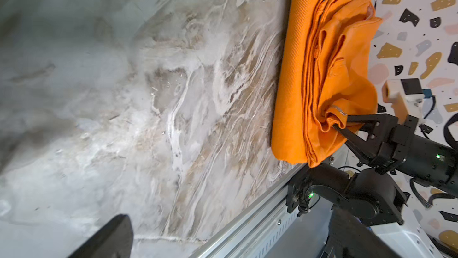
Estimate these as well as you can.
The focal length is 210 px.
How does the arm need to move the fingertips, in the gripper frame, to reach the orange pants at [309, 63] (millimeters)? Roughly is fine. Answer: Go 100 millimeters right, 3 millimeters up and 201 millimeters forward.
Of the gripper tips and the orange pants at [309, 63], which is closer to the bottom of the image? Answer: The gripper tips are nearer the bottom of the image than the orange pants at [309, 63].
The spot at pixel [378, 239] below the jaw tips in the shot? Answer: Yes.
